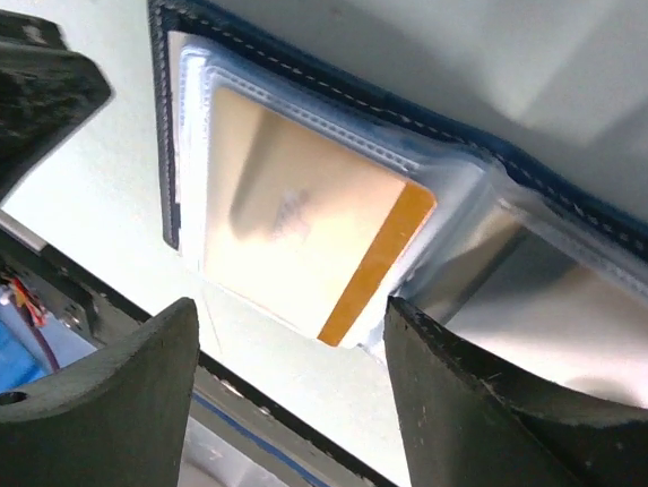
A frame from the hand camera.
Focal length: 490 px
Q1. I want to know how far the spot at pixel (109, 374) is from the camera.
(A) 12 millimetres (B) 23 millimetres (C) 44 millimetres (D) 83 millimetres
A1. D

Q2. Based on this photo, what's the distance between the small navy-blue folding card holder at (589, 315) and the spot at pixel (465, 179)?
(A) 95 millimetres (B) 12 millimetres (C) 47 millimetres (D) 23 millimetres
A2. C

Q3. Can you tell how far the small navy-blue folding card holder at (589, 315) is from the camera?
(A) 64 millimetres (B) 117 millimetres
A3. B

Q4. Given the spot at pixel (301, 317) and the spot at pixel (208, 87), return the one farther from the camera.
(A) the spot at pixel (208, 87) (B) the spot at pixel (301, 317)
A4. B

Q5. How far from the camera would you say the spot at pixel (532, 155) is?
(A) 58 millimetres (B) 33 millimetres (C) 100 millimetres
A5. C

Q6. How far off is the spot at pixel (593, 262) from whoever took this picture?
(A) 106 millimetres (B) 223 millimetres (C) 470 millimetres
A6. A

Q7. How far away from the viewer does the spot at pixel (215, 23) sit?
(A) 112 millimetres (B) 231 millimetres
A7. A

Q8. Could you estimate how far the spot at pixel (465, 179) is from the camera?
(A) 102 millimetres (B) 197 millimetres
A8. A

